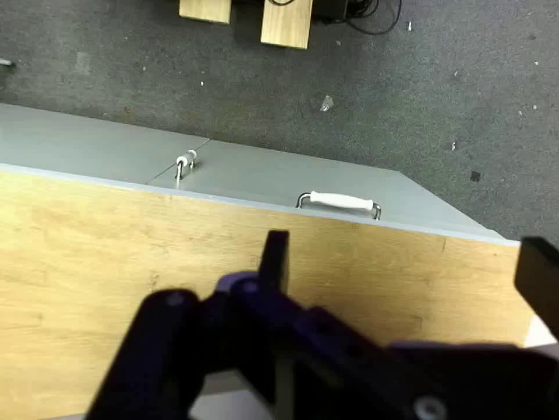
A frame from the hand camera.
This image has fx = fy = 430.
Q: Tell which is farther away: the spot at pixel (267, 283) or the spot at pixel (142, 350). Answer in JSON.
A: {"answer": "spot at pixel (267, 283)"}
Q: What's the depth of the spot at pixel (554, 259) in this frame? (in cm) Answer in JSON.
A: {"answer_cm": 13.4}
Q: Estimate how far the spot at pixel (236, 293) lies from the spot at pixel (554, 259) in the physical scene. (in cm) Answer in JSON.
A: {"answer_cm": 10.4}
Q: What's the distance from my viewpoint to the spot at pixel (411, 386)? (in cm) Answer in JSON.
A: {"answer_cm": 6.8}
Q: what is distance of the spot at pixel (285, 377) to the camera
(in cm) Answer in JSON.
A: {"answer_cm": 9.6}
